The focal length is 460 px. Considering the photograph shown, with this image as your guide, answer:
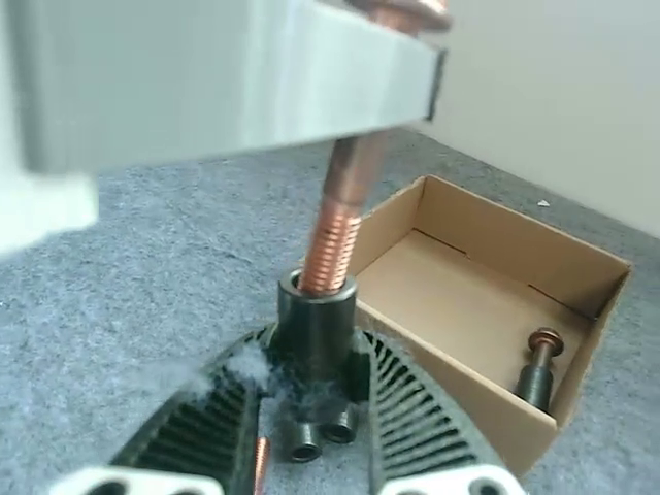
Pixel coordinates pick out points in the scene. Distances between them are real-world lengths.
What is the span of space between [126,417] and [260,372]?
0.174 metres

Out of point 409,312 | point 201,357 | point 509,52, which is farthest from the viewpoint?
point 509,52

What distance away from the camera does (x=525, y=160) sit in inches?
18.56

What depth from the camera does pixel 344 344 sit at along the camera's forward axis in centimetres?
10.8

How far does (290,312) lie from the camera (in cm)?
10.4

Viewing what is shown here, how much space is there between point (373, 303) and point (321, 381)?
21.1cm

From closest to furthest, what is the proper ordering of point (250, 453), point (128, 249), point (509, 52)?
point (250, 453)
point (128, 249)
point (509, 52)

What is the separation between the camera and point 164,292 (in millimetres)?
311

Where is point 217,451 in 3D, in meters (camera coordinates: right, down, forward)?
(-0.022, 0.036, 0.083)

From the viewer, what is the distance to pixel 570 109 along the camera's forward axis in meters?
0.424

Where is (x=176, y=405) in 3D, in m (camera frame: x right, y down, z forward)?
(-0.032, 0.030, 0.090)

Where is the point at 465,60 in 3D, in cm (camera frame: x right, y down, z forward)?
(12.5, -19.0, 47.3)

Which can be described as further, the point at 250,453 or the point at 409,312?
the point at 409,312

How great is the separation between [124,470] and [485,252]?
31.6cm

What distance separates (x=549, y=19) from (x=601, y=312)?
262mm

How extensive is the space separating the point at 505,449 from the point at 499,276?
0.152m

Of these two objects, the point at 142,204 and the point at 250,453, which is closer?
the point at 250,453

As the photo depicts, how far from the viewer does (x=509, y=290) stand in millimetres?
339

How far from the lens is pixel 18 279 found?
30.7cm

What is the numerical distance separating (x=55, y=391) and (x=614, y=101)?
45.9cm

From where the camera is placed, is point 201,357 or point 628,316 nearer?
point 201,357

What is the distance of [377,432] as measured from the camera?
87 millimetres

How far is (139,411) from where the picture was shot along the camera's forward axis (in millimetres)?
242
